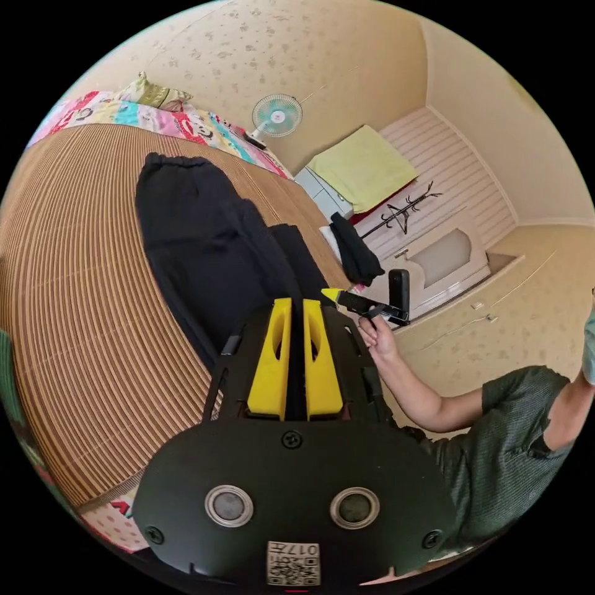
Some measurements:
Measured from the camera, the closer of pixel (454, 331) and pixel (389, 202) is pixel (454, 331).
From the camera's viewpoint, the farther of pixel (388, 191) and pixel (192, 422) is pixel (388, 191).
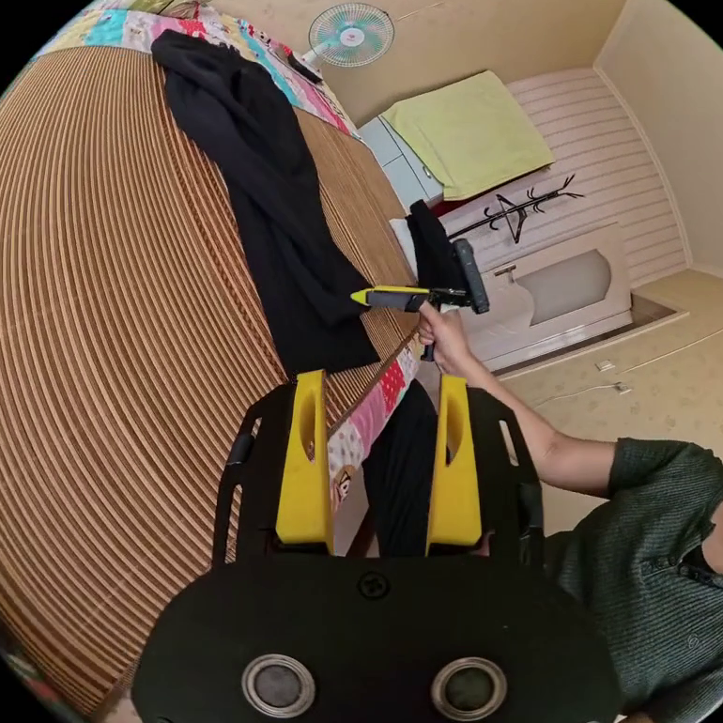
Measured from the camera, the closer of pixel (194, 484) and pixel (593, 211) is pixel (194, 484).
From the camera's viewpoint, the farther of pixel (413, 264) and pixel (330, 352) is pixel (413, 264).
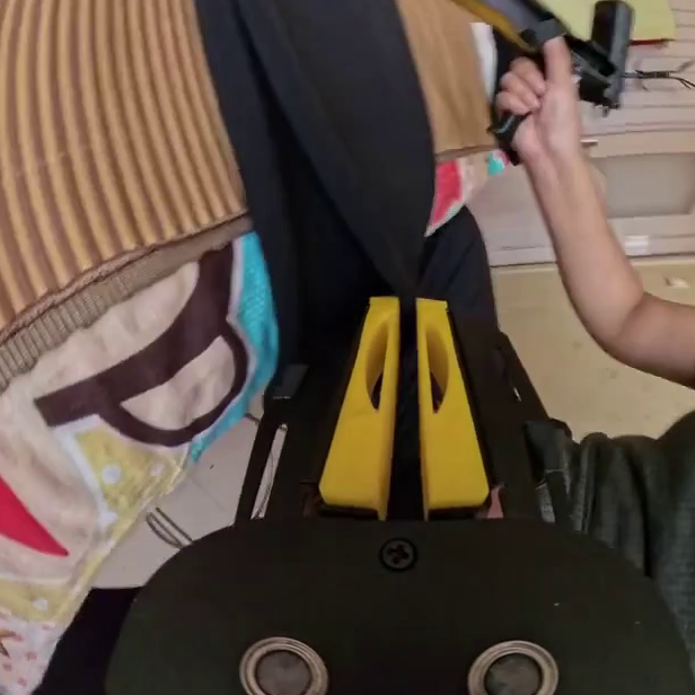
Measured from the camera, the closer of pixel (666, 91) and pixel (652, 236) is pixel (666, 91).
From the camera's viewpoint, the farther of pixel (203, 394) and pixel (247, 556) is pixel (203, 394).
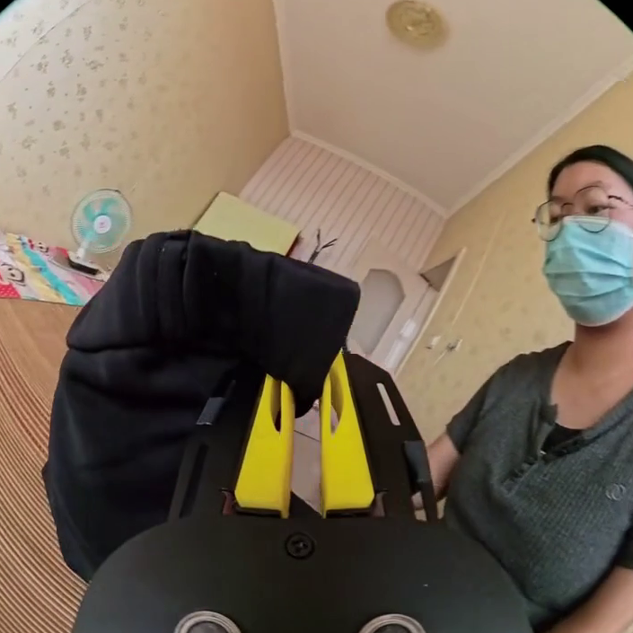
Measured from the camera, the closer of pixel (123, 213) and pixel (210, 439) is pixel (210, 439).
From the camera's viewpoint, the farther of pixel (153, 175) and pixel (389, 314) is pixel (389, 314).
